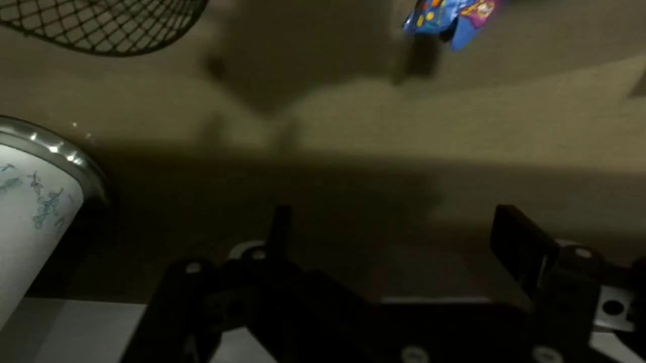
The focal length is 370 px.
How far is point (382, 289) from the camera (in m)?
0.53
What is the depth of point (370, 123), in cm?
37.9
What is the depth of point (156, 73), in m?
0.35
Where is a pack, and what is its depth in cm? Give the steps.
Position in the image: (452, 20)
Edge pixels: (402, 25), (483, 25)
Size in pixels = 483 − 402 = 81 px
Actual size ≈ 6.1 cm
Depth = focal length × actual size ÷ size in pixels = 370 × 6.1 ÷ 81 = 27.9 cm
